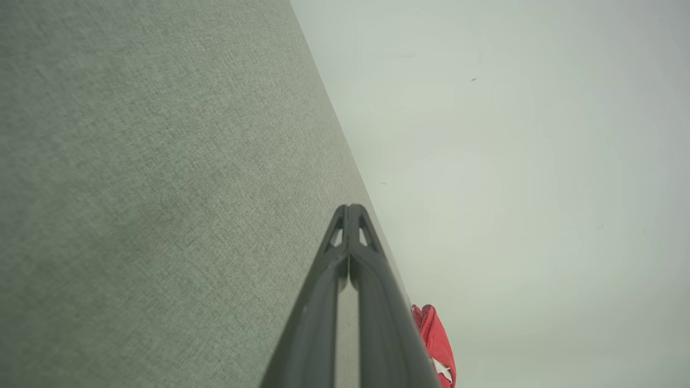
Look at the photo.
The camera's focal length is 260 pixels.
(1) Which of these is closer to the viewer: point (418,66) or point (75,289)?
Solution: Point (75,289).
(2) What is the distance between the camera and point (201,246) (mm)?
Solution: 154 mm.
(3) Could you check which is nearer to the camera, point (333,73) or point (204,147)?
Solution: Point (204,147).
